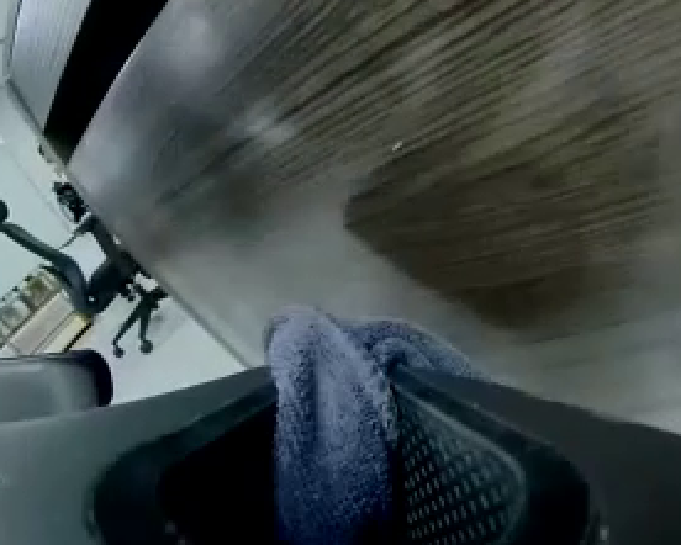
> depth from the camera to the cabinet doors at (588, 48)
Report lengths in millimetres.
Approx. 67 millimetres.
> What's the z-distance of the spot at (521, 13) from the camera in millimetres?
Approx. 68 millimetres.
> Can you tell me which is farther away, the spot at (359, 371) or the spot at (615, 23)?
The spot at (359, 371).
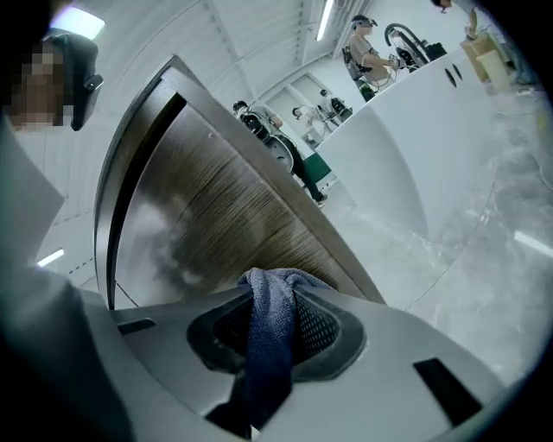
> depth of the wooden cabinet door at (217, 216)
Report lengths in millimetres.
Approx. 115 millimetres.
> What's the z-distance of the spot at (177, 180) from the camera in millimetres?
Approx. 108 millimetres.
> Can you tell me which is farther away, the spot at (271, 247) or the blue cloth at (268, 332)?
The spot at (271, 247).
